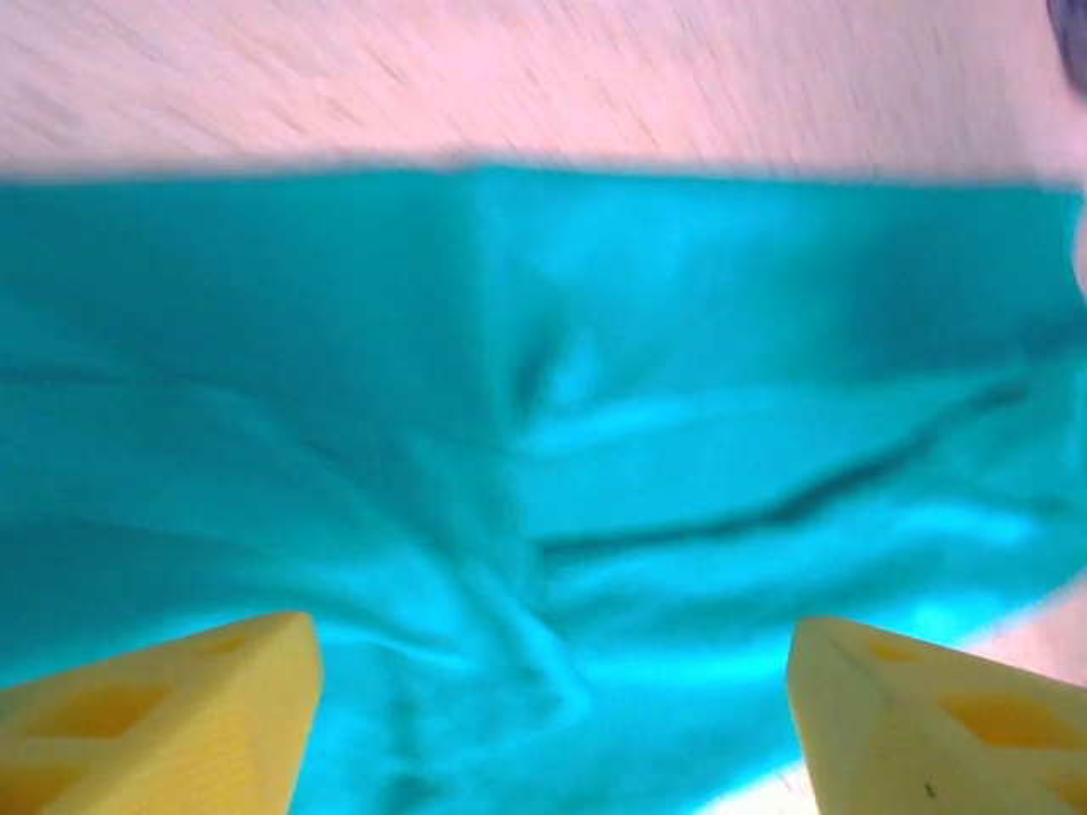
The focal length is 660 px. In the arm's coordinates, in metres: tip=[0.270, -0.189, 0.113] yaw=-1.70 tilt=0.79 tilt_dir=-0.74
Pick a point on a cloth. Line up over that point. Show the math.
Cloth: at (556, 433)
Spot straight below the gripper: (377, 582)
Error right in the image ≈ 0.054 m
Error up in the image ≈ 0.043 m
Image right, in the arm's axes = (cos(yaw), sin(yaw)) = (cos(-1.70), sin(-1.70)) = (-0.129, -0.992)
Image up, in the arm's axes = (-sin(yaw), cos(yaw)) = (0.992, -0.129)
Move = error right × image right + error up × image up = 0.054 × (-0.129, -0.992) + 0.043 × (0.992, -0.129) = (0.036, -0.059) m
Target = tip + move = (0.270, -0.189) + (0.036, -0.059) = (0.306, -0.248) m
Distance to move = √(0.036² + (-0.059)²) = 0.069 m
Lined up before moving (within 0.02 m)? 0.069 ≥ 0.02, so no
